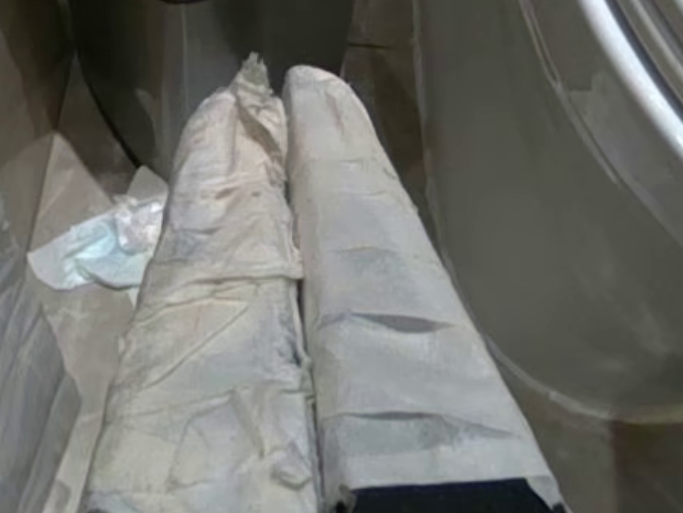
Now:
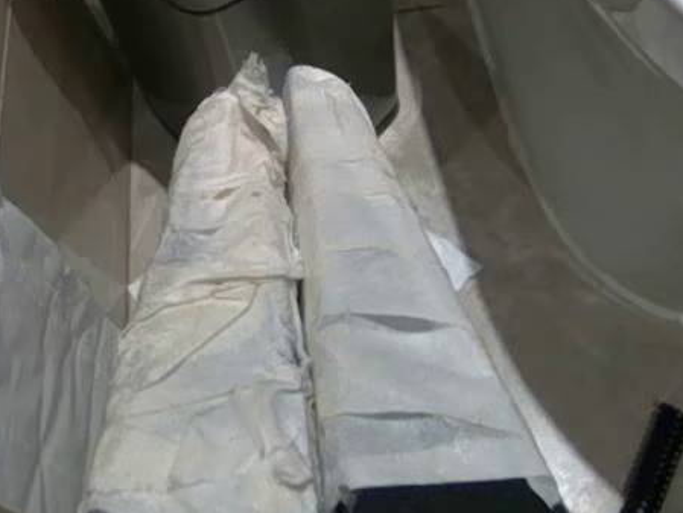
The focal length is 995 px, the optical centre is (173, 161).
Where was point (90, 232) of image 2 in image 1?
[4, 192]
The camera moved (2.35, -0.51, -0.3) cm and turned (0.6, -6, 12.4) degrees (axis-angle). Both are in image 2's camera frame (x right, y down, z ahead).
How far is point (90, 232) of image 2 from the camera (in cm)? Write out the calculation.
Match in image 1: (4, 192)
Lens distortion: small
Corrected for the turn = (4, 192) rotated by (-0.6, 6, -12.4) degrees = (120, 226)
Disparity in x = 120 - 90 = 30 px
Pixels from centre = 120 - 173 = -53 px
Depth = (focal length × move right - pixels from centre × move ahead) / disparity = (995 × 2.35 - (-53) × (-0.3)) / 30 = (2338.25 - 15.9) / 30 = 2322.35 / 30 = 77.4 cm
